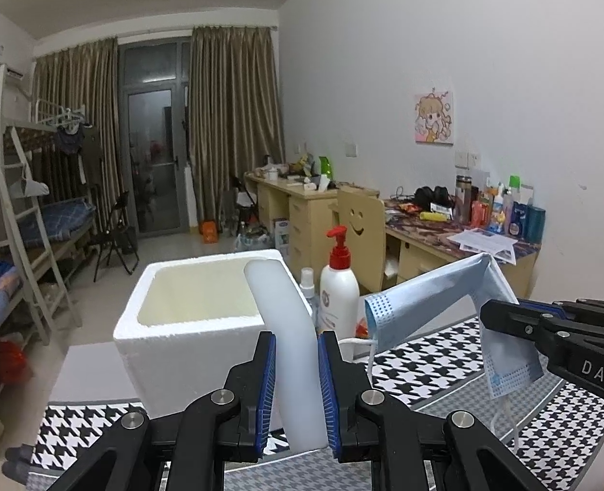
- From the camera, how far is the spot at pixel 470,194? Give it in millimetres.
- 1187 millimetres from the camera.
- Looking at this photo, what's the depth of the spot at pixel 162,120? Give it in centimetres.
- I'd estimate 327.6 centimetres.
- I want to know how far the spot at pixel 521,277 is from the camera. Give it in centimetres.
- Somewhere near 98.6 centimetres.
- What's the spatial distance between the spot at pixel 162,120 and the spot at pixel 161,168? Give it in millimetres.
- About 634 millimetres.
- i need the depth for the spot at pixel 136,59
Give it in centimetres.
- Around 285.4 centimetres.
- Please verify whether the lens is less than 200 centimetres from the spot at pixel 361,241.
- yep
